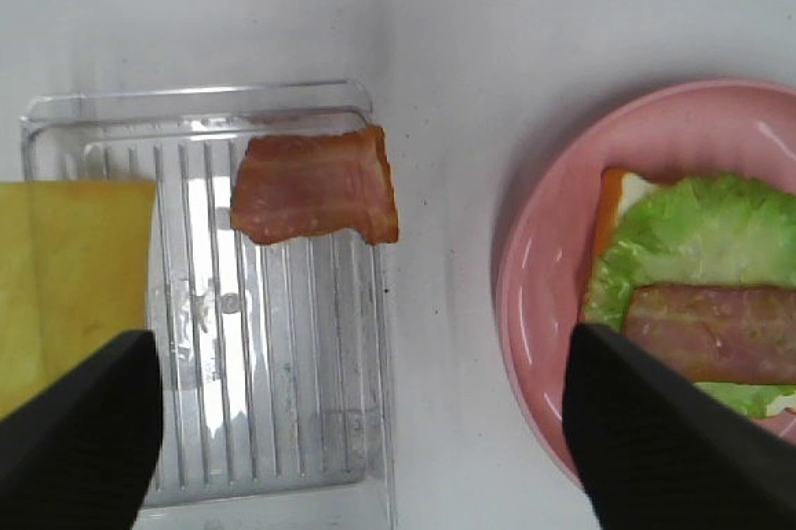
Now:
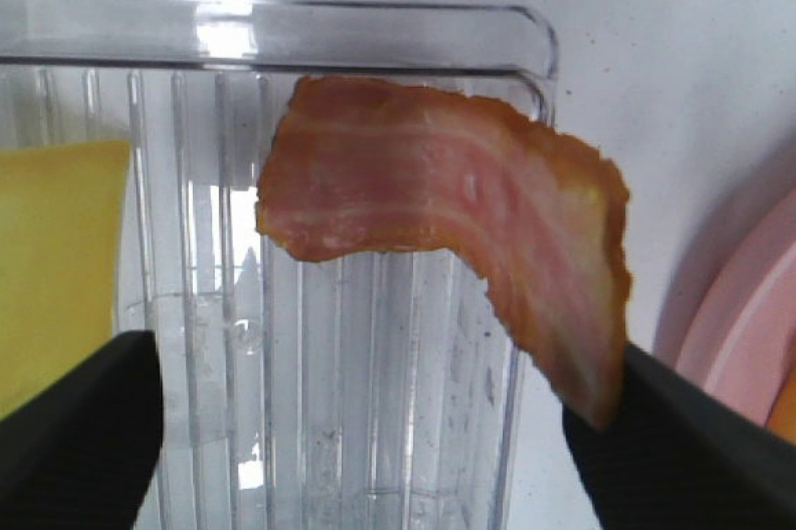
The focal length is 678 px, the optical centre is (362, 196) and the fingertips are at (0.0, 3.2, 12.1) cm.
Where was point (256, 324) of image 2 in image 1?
[235, 295]
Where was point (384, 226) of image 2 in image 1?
[307, 220]
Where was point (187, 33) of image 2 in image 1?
[185, 113]
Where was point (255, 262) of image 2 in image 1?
[232, 254]
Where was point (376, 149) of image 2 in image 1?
[298, 174]
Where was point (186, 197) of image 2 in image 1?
[188, 216]
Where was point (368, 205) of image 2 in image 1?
[296, 208]
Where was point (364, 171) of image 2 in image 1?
[292, 188]
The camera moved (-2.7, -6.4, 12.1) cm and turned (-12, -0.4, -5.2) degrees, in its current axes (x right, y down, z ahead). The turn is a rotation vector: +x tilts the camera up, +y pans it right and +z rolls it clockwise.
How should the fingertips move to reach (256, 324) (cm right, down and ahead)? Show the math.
Same point in image 1: (235, 295)
Lens distortion: small
With the camera's turn undone = (235, 295) rotated by (12, 0.4, 5.2) degrees = (239, 141)
Shift in y = 141 − 324 = -183 px
Pixels from centre = 141 − 196 = -55 px
Depth = (focal length × move down − pixels from centre × move ahead) / shift = (678 × (-6.4) − (-55) × 12.1) / (-183) = (-4339.2 − (-665.5)) / (-183) = -3673.7 / (-183) = 20.1 cm
Right of the camera = (x − centre x) × depth / focal length = (256 − 362) × 20.1 / 678 = -3.1 cm
Down from the camera = (y − centre y) × depth / focal length = (324 − 196) × 20.1 / 678 = 3.8 cm
From the fingertips = (right, down, depth) − fingertips = (-3.1, 3.8, 20.1) − (0.0, 3.2, 12.1) = (-3.1, 0.6, 8.0) cm
Would the fingertips close on that exact spot? no
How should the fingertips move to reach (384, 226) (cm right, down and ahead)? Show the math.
Same point in image 1: (307, 220)
Lens distortion: small
With the camera's turn undone = (307, 220) rotated by (12, 0.4, 5.2) degrees = (316, 72)
Shift in y = 72 − 226 = -154 px
Pixels from centre = 72 − 196 = -124 px
Depth = (focal length × move down − pixels from centre × move ahead) / shift = (678 × (-6.4) − (-124) × 12.1) / (-154) = (-4339.2 − (-1500.4)) / (-154) = -2838.8 / (-154) = 18.4 cm
Right of the camera = (x − centre x) × depth / focal length = (384 − 362) × 18.4 / 678 = 0.6 cm
Down from the camera = (y − centre y) × depth / focal length = (226 − 196) × 18.4 / 678 = 0.8 cm
From the fingertips = (right, down, depth) − fingertips = (0.6, 0.8, 18.4) − (0.0, 3.2, 12.1) = (0.6, -2.4, 6.3) cm
Would the fingertips close on that exact spot? no
